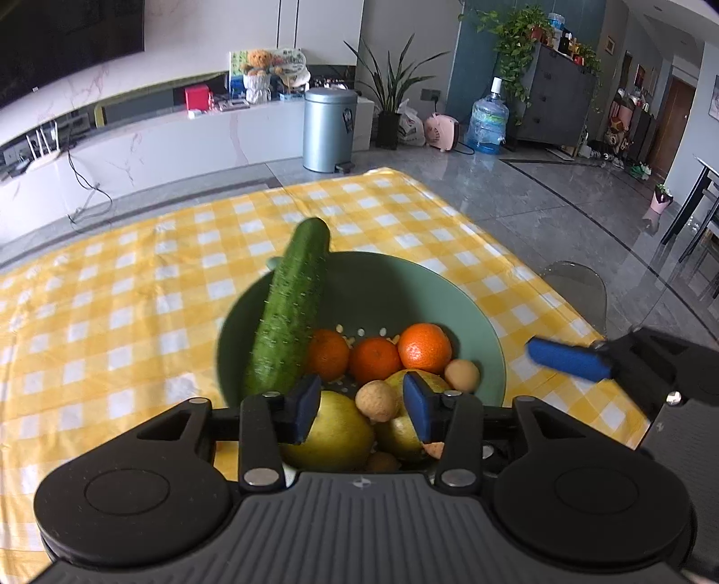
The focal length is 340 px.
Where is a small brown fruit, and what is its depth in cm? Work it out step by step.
Pixel: (376, 401)
Opposite edges: (362, 413), (394, 391)
Span in the image = sqrt((394 - 362)^2 + (413 - 391)^2) = 39 px
Actual span ≈ 2.5 cm
Depth = focal length * actual span / span in the image = 340 * 2.5 / 39 = 21.8 cm
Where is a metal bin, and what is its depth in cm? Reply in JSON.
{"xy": [326, 130], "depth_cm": 141.0}
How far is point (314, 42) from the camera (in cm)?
145.5
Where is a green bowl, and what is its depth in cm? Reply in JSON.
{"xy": [477, 315], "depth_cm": 25.2}
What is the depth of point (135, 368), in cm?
26.4
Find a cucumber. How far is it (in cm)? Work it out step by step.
Pixel: (290, 310)
Opposite edges: (264, 302), (316, 315)
Span in the image = sqrt((316 - 264)^2 + (315 - 302)^2) = 54 px
Actual span ≈ 3.8 cm
Depth = focal length * actual span / span in the image = 340 * 3.8 / 54 = 23.9 cm
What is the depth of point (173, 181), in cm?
139.8
